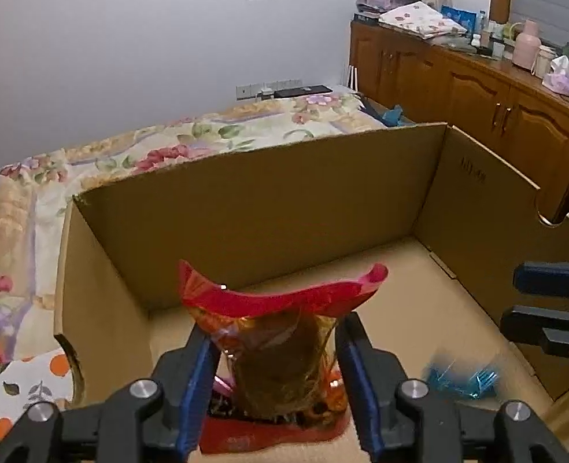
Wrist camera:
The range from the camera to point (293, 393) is 11.6 cm.
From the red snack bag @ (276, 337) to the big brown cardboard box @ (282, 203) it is 16.6 cm.
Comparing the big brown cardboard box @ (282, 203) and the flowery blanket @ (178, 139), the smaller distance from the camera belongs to the big brown cardboard box.
